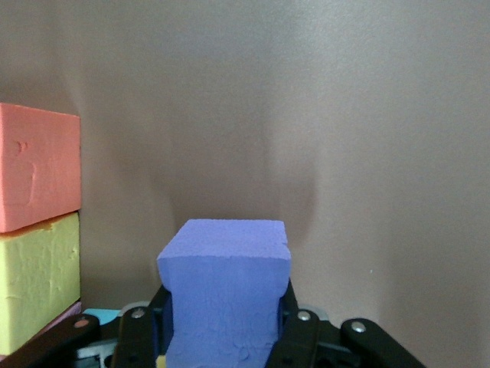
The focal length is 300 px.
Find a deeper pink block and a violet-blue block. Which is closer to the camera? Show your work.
Deeper pink block: pixel (40, 139), depth ≈ 15.8 cm
Violet-blue block: pixel (225, 268), depth ≈ 12.9 cm
Compare the depths: 12.9 < 15.8
Closer to the camera: violet-blue block
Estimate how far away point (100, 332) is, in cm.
11.0
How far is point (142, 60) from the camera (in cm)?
18.3
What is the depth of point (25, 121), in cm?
14.8
